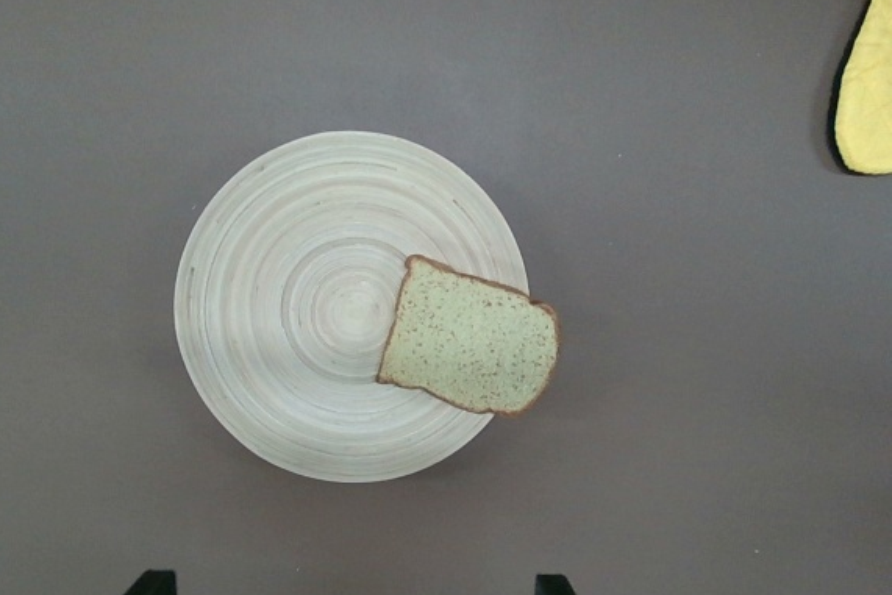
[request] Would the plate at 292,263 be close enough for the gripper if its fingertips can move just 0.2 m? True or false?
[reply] false
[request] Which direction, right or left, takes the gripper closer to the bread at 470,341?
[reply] right
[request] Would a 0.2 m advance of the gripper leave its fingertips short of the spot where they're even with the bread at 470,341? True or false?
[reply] true
